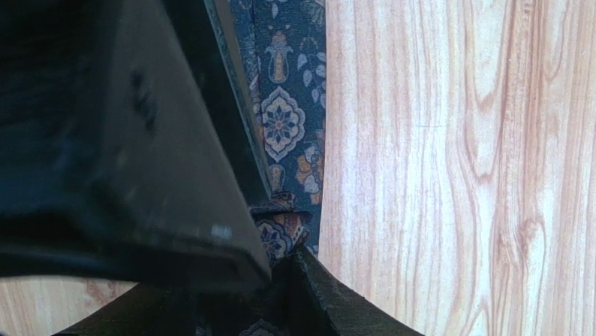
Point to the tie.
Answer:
(279, 119)

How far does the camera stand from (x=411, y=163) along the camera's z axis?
0.16m

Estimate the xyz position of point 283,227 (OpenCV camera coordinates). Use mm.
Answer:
(-5, 18, 148)

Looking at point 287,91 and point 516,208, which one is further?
point 516,208

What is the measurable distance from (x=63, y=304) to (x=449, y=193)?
13.4 cm

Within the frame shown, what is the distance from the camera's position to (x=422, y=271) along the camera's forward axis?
0.564ft

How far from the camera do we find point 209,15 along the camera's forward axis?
0.238 feet

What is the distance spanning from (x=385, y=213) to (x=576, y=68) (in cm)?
7.4

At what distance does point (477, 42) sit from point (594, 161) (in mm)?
59

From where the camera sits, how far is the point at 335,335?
0.08 metres

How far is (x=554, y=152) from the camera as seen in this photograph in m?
0.17

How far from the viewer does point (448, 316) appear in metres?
0.18

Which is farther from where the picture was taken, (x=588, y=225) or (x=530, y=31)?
(x=588, y=225)

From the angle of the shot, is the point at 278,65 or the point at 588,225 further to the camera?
the point at 588,225

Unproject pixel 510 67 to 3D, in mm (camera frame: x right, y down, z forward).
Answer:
(65, -31, 159)

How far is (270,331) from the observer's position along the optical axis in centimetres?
14.0

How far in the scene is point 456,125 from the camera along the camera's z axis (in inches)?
6.33

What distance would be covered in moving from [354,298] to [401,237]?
7.0 cm
